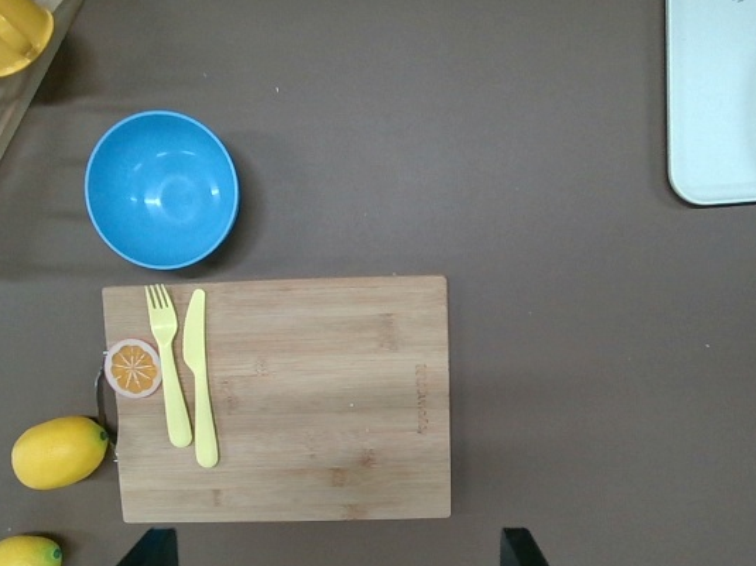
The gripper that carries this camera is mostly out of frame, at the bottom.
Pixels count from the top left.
lateral offset of the bamboo cutting board @ (328,369) from the gripper fingers?

3.5 centimetres to the left

Would the bamboo cutting board @ (328,369) remain out ahead of the end effector after it moves 67 centimetres forward? (yes/no)

no

